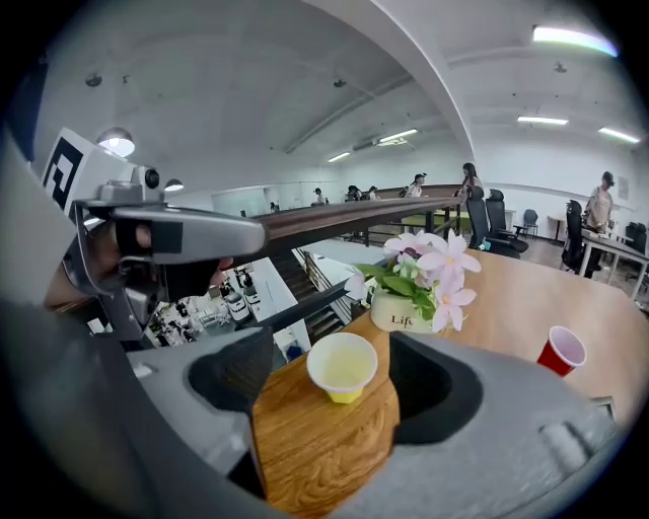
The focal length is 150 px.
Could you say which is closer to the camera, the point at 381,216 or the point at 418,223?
the point at 381,216

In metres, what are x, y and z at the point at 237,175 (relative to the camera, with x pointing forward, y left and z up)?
(4.576, 3.174, 2.791)

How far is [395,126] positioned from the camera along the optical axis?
3.595 meters

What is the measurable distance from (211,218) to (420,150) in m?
6.308

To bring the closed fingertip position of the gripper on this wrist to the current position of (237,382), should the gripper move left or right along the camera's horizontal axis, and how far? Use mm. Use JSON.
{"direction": "left", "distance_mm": 32}

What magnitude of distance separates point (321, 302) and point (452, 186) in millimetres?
5659

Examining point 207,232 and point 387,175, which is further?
point 387,175

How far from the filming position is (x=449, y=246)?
6.43 inches

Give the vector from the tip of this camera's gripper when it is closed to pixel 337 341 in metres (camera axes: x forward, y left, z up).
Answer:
(0.067, -0.018, -0.053)

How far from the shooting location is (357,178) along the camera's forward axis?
5.921 m

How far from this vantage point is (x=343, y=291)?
0.439 metres

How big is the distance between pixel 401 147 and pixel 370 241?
4243 mm

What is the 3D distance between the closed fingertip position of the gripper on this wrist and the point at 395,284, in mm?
135

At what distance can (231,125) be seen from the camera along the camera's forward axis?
2.868 m

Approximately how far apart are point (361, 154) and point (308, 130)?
2.537 meters

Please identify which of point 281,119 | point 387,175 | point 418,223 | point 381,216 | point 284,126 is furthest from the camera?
point 387,175

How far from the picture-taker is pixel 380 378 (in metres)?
0.178

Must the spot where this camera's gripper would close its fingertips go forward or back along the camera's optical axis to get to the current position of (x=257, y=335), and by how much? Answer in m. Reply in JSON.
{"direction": "back", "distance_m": 0.033}

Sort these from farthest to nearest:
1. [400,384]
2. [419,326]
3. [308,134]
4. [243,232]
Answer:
[308,134] > [419,326] > [243,232] > [400,384]

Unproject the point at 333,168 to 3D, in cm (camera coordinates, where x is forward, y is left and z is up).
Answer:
(612.8, -21.2, 375.4)

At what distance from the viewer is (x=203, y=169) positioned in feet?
12.352

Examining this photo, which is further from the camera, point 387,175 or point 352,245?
point 387,175

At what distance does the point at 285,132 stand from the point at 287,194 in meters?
2.347

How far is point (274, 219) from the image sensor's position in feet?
0.887

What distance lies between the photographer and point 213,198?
437.1 cm

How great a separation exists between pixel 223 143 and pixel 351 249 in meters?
5.131

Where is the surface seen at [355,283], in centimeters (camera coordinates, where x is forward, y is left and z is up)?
(26.9, -4.9, -5.0)
